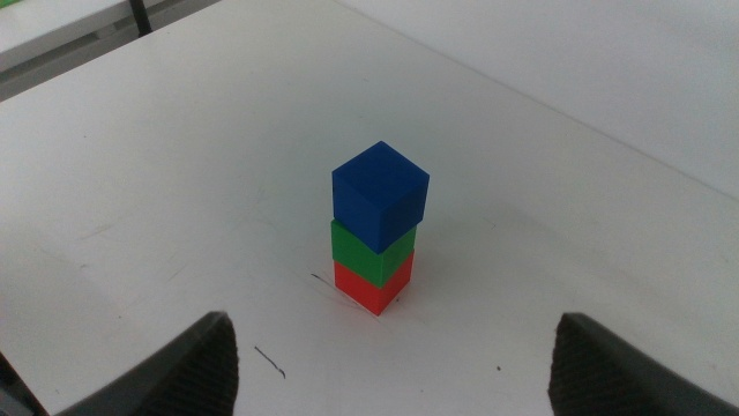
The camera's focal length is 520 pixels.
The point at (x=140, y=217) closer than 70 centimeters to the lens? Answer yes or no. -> yes
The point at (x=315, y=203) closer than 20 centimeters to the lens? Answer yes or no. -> no
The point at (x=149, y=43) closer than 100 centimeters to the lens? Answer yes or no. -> yes
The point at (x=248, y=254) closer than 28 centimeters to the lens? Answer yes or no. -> no
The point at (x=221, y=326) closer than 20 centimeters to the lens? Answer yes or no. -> yes
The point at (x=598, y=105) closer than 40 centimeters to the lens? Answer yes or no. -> no
